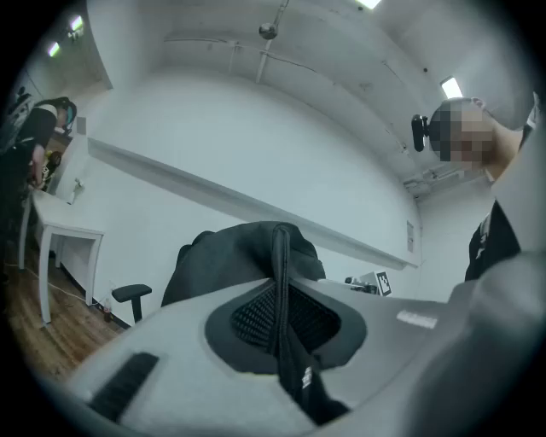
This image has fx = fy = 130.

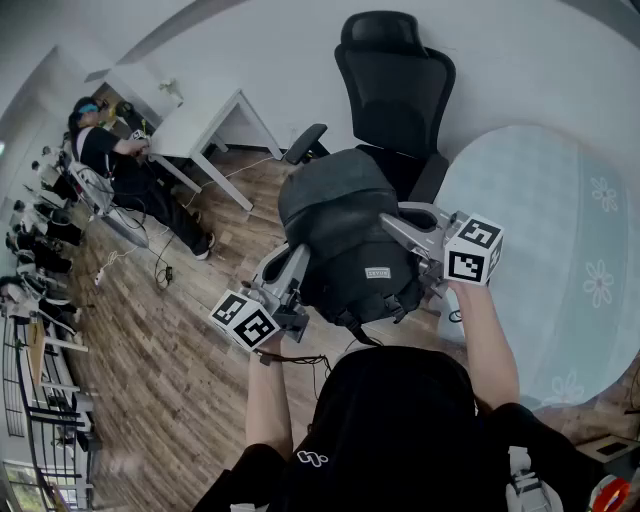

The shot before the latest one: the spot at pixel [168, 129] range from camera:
82.1 cm
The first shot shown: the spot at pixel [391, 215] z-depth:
156.5 cm
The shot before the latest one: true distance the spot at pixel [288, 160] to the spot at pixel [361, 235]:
110.2 cm
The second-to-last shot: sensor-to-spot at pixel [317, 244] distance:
117.1 cm
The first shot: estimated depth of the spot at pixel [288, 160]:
112.1 cm
